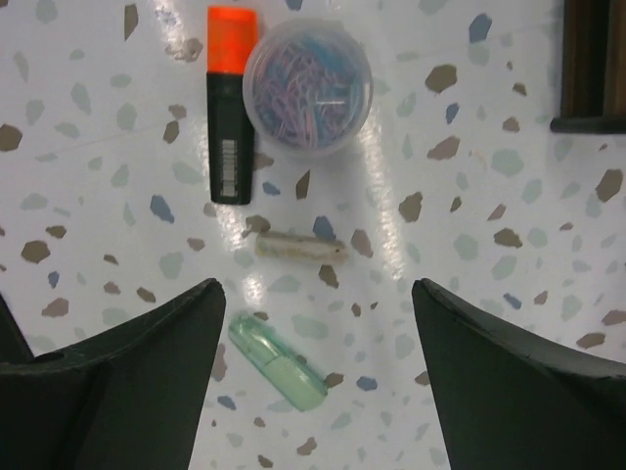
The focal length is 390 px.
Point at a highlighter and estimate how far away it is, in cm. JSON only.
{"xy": [294, 379], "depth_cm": 26.4}
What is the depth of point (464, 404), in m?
0.10
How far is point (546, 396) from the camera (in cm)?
6.2
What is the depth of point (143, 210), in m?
0.24
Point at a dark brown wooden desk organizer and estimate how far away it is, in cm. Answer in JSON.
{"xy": [594, 24], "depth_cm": 19.6}
